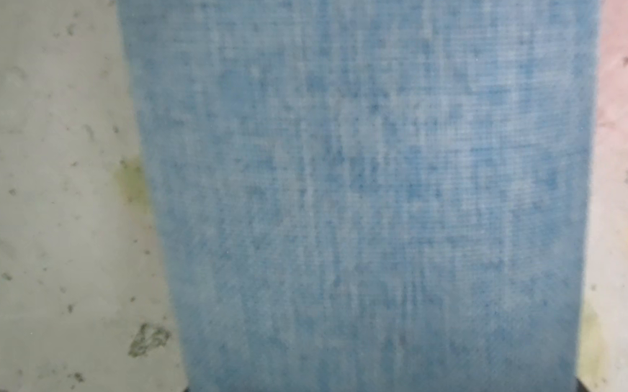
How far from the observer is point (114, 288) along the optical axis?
0.114 meters

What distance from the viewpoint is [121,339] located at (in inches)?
4.62

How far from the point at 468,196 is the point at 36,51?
87mm

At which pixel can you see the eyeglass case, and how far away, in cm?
(359,81), 5.7 cm

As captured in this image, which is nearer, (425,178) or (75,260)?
(425,178)

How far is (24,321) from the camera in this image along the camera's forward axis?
0.117 meters

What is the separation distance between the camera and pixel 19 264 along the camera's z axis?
4.47 inches

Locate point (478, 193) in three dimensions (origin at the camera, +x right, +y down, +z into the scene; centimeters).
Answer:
(2.1, 0.0, 6.0)

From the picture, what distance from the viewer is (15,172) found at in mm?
108

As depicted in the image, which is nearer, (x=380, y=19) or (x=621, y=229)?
(x=380, y=19)

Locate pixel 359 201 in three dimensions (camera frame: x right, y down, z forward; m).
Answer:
(0.006, 0.000, 0.062)

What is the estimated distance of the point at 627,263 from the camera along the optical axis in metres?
0.106

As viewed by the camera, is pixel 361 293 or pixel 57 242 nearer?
pixel 361 293

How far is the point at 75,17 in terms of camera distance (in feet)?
0.321

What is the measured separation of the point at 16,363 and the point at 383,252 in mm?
95

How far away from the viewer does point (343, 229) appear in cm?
6.4

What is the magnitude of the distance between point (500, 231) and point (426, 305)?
1.4 cm

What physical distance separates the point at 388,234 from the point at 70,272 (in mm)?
79
